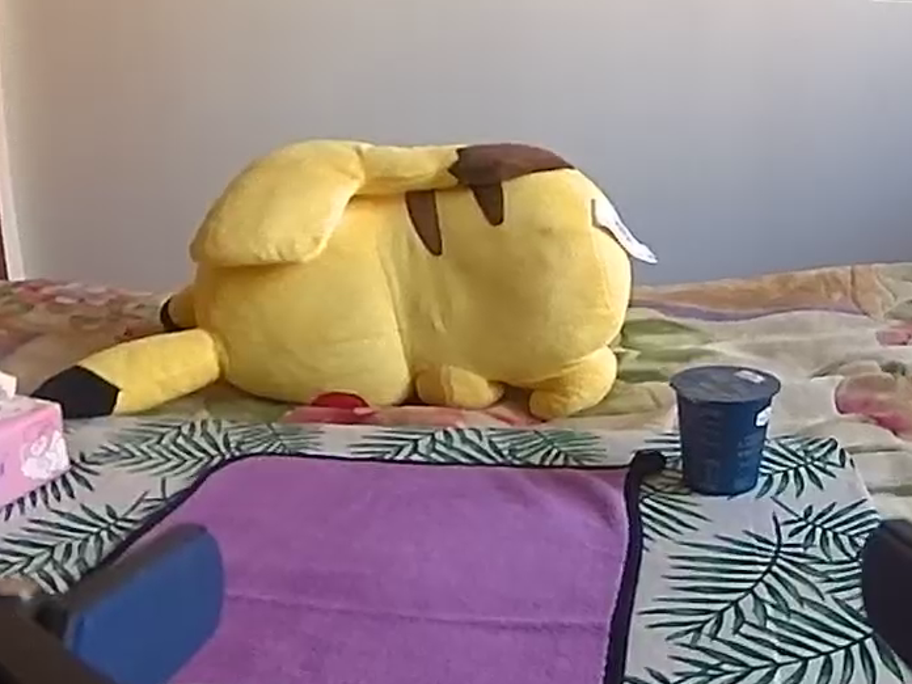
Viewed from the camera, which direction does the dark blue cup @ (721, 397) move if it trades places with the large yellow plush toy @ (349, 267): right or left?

Left.

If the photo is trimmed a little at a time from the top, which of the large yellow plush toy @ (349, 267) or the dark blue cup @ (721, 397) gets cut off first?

The large yellow plush toy.

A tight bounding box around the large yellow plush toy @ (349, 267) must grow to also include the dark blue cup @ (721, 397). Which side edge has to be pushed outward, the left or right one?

Right.

